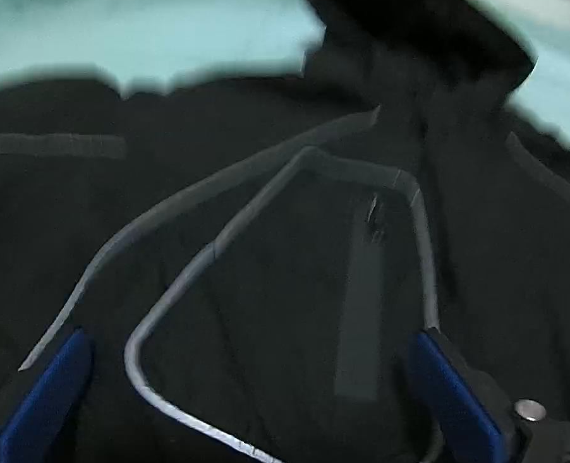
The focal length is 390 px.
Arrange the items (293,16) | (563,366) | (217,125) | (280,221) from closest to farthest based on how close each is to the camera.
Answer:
(563,366) < (280,221) < (217,125) < (293,16)

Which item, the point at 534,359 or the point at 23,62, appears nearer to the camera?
the point at 534,359

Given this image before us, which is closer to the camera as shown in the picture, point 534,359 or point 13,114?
point 534,359

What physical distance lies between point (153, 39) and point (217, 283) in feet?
1.397

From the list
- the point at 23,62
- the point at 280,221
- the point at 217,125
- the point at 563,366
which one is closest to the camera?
the point at 563,366

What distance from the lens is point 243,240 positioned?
16.3 centimetres

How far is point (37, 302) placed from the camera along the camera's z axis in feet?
0.393

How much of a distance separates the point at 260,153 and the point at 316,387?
0.144 meters

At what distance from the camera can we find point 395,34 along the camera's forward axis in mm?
413

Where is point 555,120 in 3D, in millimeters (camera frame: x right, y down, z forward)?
(321, -126, 366)

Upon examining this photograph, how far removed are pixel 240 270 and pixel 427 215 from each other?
104 mm

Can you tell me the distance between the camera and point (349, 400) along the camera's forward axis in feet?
0.365

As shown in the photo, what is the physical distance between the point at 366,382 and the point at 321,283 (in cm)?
4.5

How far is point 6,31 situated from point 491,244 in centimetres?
82.3

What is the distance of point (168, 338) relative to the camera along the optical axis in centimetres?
12.0

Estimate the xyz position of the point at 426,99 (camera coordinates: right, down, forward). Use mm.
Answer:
(120, -109, 298)

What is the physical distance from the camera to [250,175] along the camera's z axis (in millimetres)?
202

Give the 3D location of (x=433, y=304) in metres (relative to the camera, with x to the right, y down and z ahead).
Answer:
(0.060, 0.029, 0.147)

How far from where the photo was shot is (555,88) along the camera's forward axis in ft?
1.548

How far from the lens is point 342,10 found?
388 mm

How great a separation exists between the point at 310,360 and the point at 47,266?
0.106 m

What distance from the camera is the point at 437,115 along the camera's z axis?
28.6cm
